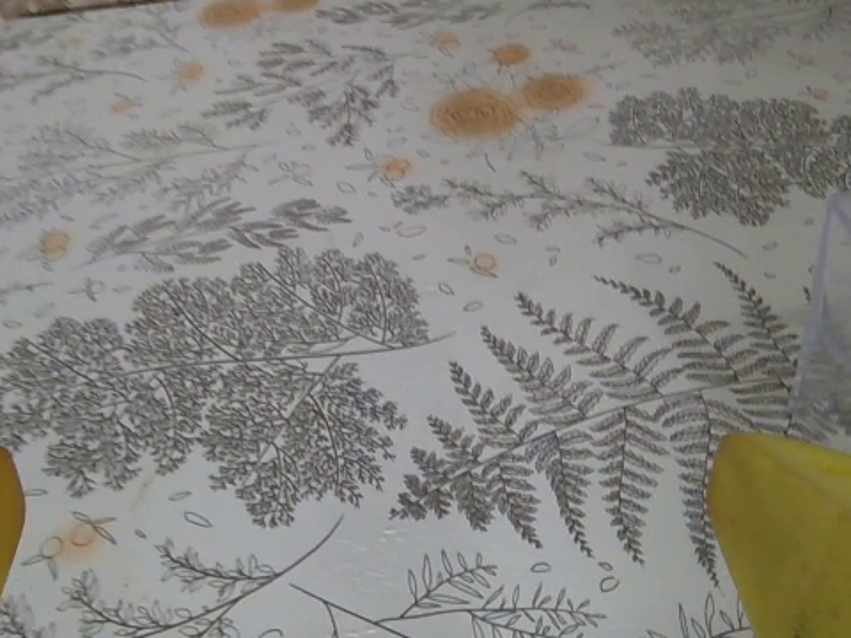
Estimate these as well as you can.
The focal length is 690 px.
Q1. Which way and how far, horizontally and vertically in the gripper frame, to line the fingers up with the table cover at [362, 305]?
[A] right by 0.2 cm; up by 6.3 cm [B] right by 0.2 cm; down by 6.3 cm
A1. B

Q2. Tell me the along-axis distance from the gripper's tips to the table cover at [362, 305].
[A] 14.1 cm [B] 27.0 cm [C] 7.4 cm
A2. A

